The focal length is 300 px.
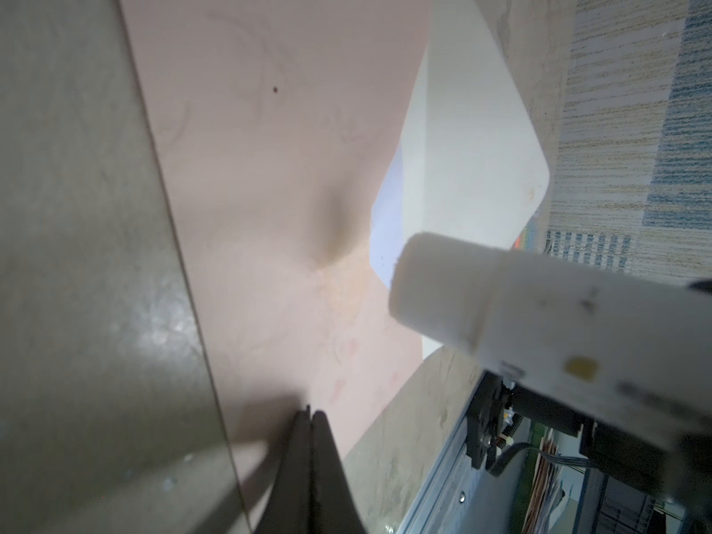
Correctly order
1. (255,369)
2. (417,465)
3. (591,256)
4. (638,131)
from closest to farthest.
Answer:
(255,369) < (417,465) < (638,131) < (591,256)

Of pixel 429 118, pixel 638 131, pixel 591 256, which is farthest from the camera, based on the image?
pixel 591 256

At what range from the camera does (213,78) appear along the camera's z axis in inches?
2.22

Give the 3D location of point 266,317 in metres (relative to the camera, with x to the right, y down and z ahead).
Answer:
(-0.025, 0.013, 0.079)

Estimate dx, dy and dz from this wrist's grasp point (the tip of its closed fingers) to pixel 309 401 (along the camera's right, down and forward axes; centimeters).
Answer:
(-0.1, -0.7, 0.5)

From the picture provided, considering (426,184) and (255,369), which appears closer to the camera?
(255,369)

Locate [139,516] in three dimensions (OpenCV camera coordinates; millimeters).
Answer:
(-47, 51, 60)

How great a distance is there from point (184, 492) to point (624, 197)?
63.1cm

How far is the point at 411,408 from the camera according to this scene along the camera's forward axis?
176mm

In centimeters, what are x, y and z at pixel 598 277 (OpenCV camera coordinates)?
(4.0, 0.1, 5.7)

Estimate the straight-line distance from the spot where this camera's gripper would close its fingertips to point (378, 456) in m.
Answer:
0.073

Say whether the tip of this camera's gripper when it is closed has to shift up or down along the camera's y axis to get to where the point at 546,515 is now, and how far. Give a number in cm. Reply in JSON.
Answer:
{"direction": "down", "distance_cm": 39.7}

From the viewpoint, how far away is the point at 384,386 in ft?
0.464

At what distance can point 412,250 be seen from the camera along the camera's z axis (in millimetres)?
72

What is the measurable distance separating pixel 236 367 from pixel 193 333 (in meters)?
0.016

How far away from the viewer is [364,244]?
0.107 m

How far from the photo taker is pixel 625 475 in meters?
0.254

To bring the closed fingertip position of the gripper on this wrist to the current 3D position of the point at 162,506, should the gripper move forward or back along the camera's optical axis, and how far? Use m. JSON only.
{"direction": "back", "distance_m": 0.031}

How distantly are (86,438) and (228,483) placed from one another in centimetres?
4.1

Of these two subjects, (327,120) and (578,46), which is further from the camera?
(578,46)

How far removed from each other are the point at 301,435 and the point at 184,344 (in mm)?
41

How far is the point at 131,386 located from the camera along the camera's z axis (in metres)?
0.054

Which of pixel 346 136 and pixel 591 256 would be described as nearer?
pixel 346 136

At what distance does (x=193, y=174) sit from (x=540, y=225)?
0.487 meters

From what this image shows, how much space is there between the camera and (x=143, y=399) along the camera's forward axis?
0.057 meters

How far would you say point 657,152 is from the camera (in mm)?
470

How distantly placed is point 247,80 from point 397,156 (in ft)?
0.207
